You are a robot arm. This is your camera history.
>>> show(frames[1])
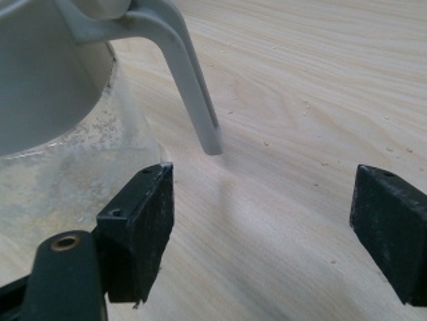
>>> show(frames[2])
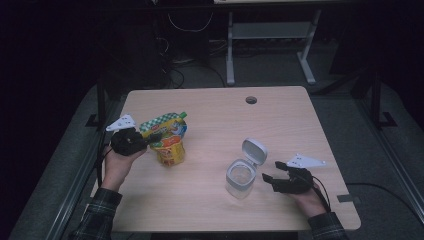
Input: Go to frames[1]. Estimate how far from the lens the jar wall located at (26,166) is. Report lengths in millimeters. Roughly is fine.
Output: 100 mm
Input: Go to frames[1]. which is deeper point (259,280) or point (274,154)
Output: Point (274,154)
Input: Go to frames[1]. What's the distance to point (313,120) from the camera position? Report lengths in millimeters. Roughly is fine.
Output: 175 mm
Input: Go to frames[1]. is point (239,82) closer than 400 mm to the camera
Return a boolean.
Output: True
